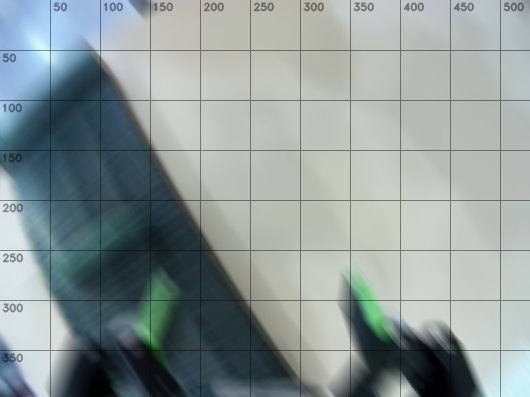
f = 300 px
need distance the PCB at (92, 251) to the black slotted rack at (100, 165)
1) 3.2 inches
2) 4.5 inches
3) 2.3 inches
1

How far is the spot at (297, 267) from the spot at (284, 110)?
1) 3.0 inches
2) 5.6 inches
2

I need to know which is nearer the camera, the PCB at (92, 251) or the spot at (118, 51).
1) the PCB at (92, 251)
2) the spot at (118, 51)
1

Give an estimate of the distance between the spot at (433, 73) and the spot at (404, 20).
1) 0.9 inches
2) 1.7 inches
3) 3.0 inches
3

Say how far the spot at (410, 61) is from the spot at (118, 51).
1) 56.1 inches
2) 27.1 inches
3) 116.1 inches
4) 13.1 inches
4

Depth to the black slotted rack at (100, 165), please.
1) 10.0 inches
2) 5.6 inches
1

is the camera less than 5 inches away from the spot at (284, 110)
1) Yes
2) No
2

